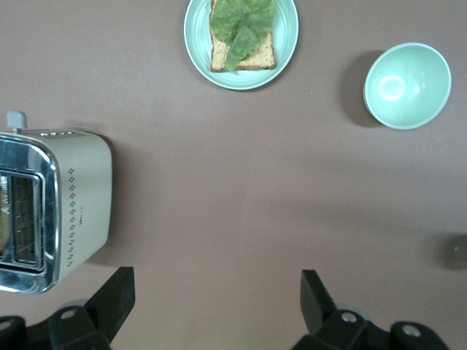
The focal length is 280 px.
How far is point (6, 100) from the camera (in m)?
0.562
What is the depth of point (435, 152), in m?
0.527
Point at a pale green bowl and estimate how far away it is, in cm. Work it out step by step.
Position in the image: (406, 85)
Opposite edges: (378, 57), (436, 115)
Apparent size = √((436 - 378)² + (115 - 57)²) = 82 px
Real size ≈ 14.0 cm
Depth = focal length · real size / apparent size = 280 · 14.0 / 82 = 47.8 cm
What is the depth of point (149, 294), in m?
0.631
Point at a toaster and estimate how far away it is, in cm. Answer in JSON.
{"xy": [55, 208], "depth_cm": 41.5}
